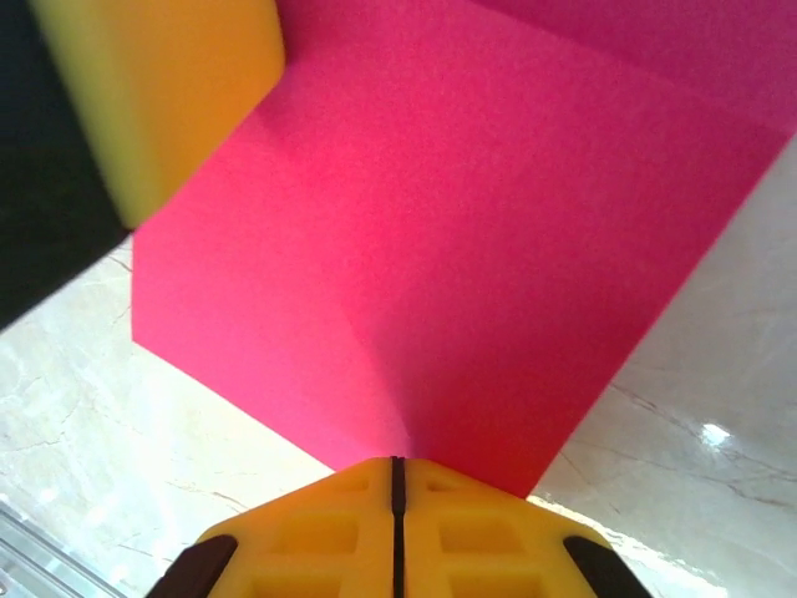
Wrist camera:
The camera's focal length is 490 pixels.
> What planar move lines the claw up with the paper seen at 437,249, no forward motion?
Right 6mm and up 46mm
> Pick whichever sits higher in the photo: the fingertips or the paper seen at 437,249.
The paper seen at 437,249
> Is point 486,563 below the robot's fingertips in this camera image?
Yes
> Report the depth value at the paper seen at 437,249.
77mm
